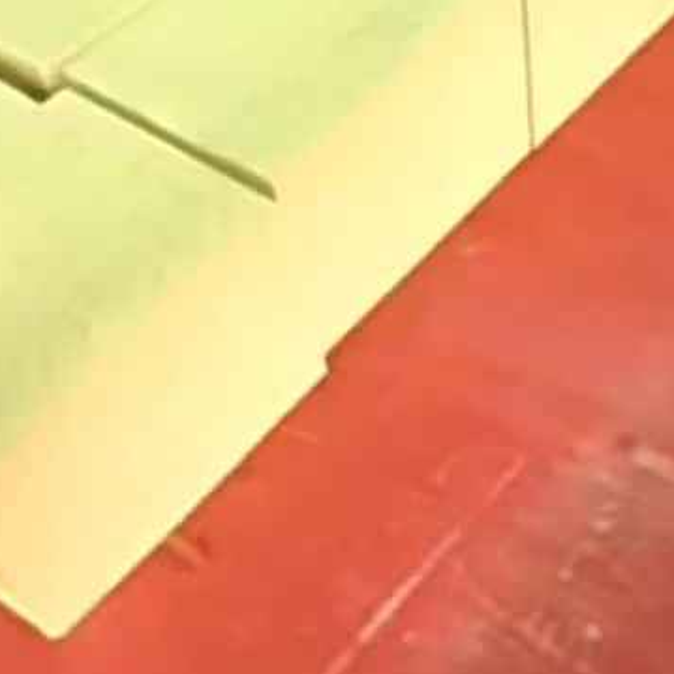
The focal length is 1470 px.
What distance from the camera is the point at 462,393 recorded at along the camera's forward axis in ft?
2.029

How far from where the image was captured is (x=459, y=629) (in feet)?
1.788

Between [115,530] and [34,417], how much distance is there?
7.7 cm

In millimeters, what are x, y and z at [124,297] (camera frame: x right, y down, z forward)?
(-75, -14, 523)

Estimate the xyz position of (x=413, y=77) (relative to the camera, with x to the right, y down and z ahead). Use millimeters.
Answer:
(31, -105, 593)

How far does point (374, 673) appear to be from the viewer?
53.9 cm

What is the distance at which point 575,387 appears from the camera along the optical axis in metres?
0.617

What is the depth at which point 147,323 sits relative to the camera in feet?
1.739

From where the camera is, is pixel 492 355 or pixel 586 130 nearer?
pixel 492 355

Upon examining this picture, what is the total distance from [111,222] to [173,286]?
0.036 m

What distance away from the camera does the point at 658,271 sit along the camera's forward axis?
0.650 metres

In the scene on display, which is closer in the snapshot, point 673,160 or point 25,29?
point 25,29

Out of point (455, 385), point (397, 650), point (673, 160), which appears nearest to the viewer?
point (397, 650)

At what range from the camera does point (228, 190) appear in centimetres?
55.2

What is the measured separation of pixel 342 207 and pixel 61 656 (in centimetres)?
20.5

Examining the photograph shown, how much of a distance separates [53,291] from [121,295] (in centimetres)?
2.5

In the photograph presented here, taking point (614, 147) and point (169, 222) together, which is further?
point (614, 147)

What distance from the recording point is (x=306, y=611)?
558 mm

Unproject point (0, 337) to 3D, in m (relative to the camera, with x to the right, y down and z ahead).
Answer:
(-0.116, 0.000, 0.516)

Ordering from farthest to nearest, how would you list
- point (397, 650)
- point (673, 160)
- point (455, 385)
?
point (673, 160) > point (455, 385) > point (397, 650)

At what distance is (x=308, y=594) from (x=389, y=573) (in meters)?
0.032

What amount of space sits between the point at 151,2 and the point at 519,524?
0.270m

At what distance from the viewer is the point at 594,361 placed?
0.625m
